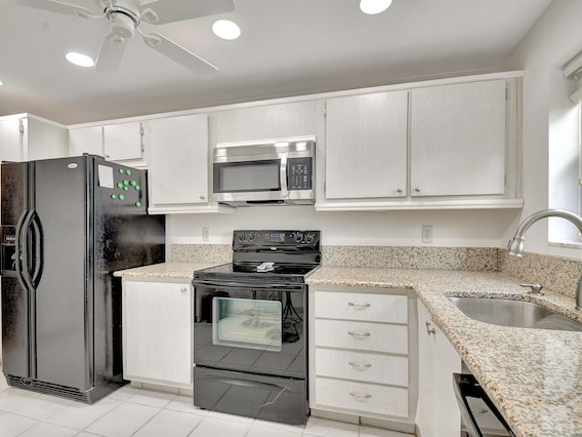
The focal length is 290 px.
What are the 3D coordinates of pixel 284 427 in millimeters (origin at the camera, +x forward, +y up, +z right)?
(1733, -1254, -40)

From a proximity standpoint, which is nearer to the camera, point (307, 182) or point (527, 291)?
point (527, 291)

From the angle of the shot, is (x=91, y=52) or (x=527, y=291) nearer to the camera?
(x=527, y=291)

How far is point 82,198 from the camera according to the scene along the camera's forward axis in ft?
6.37

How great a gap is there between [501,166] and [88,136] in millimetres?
3179

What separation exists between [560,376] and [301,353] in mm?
1308

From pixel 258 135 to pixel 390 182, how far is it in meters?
1.00

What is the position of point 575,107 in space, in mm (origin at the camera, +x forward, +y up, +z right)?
(1460, 568, 1449)

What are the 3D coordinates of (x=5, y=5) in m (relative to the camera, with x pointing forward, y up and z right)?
(1.48, 1.09, -1.47)

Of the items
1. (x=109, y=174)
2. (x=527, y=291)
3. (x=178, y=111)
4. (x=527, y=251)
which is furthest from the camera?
(x=178, y=111)

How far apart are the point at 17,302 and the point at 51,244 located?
1.77 ft

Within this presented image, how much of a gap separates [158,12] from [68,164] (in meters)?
1.33

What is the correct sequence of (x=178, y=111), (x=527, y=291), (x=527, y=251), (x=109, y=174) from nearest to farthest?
(x=527, y=291) < (x=527, y=251) < (x=109, y=174) < (x=178, y=111)

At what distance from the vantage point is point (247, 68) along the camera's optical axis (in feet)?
6.80

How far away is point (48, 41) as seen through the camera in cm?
177

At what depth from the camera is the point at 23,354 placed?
2.09m

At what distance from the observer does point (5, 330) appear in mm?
2155

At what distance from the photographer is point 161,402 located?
200 centimetres

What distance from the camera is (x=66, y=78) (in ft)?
7.26

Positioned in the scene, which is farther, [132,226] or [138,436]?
[132,226]

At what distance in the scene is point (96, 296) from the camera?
1.98 metres

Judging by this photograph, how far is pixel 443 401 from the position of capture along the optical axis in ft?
3.67

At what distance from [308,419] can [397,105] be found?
2073mm
